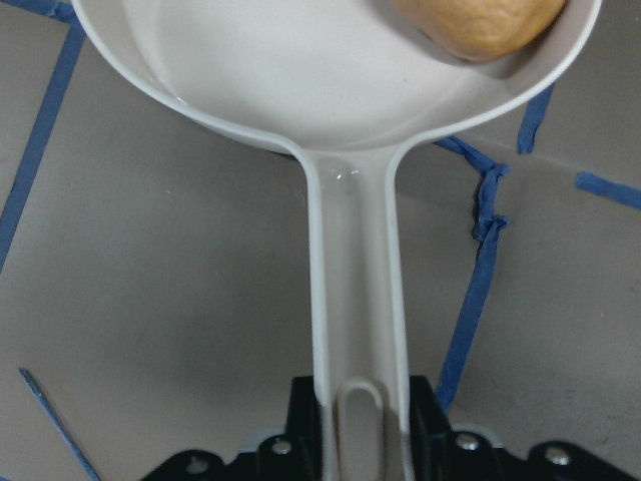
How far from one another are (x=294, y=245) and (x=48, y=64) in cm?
16.1

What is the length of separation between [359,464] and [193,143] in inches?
7.25

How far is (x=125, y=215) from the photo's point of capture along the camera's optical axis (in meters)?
0.238

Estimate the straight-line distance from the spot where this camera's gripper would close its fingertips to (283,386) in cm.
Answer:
8.0

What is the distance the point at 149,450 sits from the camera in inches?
9.11

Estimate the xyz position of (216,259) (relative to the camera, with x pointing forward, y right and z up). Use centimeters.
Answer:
(23.6, -5.4, -0.9)

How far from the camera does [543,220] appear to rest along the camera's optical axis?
23.4 cm

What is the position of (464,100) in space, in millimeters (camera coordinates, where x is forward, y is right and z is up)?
(210, 64, 64)

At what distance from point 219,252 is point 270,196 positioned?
0.126ft

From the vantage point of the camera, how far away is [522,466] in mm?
102

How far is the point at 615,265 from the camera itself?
232 mm

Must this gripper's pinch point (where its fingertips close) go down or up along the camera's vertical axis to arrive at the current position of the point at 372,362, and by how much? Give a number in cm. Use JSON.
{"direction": "up", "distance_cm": 1.9}

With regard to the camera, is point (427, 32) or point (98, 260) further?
point (98, 260)

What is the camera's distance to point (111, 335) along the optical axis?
0.235 m

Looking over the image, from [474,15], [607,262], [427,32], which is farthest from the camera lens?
[607,262]

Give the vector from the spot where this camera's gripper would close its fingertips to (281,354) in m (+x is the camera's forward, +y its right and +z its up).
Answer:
(0.073, -0.033, 0.001)

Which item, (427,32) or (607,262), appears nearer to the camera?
(427,32)

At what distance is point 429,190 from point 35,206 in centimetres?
20.3

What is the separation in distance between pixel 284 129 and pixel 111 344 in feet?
0.453

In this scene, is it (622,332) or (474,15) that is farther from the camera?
(622,332)

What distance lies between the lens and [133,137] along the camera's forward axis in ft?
0.790

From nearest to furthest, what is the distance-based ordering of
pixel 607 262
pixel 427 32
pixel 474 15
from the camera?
1. pixel 474 15
2. pixel 427 32
3. pixel 607 262

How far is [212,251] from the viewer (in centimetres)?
23.7

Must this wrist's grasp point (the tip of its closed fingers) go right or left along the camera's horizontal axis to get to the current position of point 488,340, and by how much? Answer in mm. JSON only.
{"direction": "right", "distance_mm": 70}

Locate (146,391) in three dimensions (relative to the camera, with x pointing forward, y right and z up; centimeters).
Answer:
(23.3, -8.9, -7.5)

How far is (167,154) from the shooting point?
9.45 inches

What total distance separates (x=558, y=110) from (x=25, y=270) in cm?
28.5
